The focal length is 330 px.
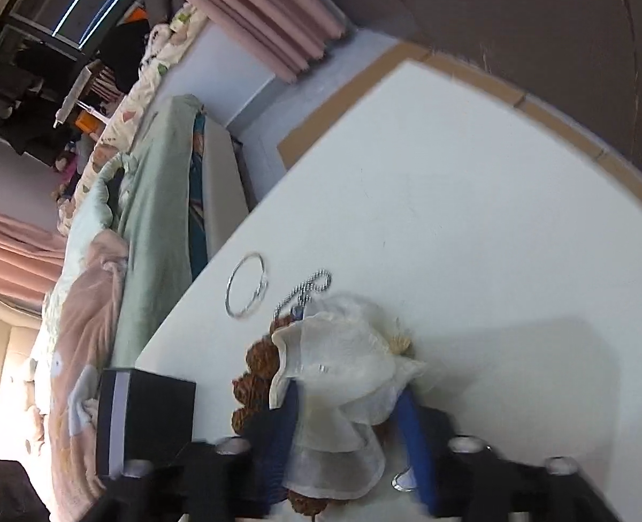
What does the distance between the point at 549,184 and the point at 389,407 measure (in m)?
0.118

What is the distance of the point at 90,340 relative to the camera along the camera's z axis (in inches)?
18.63

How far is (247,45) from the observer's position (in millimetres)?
1208

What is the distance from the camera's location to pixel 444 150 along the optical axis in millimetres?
167

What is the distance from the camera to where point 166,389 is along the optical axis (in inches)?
8.49

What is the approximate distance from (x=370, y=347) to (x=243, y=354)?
131 millimetres

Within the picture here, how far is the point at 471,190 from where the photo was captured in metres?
0.147

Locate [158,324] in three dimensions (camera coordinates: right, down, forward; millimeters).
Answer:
(-248, 89, 451)

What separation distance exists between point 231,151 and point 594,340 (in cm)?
141.7

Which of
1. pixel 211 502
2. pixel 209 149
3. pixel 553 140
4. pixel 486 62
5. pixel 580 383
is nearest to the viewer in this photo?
pixel 211 502

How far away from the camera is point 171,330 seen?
1.018 ft

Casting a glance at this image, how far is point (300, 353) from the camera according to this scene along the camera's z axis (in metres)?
0.126

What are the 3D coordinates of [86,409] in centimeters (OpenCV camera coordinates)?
(-36.5, 20.8, 36.8)

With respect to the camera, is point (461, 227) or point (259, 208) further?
point (259, 208)

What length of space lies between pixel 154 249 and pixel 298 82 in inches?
51.12

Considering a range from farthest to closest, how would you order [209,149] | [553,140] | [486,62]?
[209,149] → [486,62] → [553,140]

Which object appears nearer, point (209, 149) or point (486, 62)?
point (486, 62)

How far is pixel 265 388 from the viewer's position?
0.143m

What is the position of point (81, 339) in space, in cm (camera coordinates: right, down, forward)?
(-44.4, 12.6, 47.5)

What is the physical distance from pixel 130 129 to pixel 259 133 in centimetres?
69.3

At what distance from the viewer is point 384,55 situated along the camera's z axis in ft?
3.629

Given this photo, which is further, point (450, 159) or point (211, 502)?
point (450, 159)

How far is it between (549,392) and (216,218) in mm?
821
